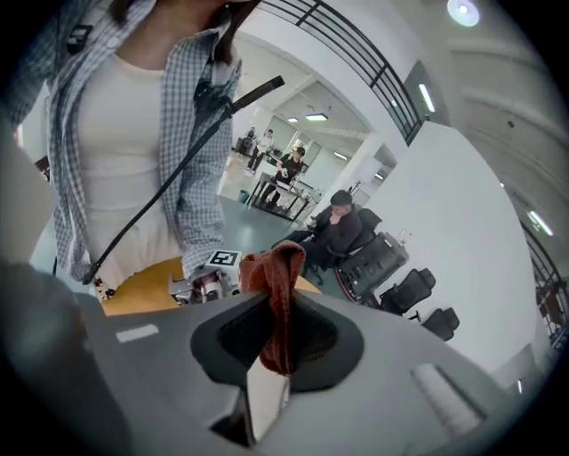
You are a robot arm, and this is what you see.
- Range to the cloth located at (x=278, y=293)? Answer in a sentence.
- The range from the camera to the cloth located at (x=278, y=293) is 0.3 ft.
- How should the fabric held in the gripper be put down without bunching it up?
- Lower it slowly until its hanging end touches the surface, then move sideways as you open the jaws so it lays out flat.
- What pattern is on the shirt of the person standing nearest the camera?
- The shirt has a checked pattern.
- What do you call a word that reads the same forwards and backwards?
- It is called a palindrome.
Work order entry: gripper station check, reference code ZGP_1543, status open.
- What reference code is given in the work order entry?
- The reference code is ZGP_1543.
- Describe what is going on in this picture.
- A wide, rounded view shows a gripper holding a reddish-brown cloth, with a person in an open shirt standing close by on the left. Behind them is a bright indoor workspace where someone sits on a chair and others stand further back. There are empty black chairs, white walls and a railing on an upper level.
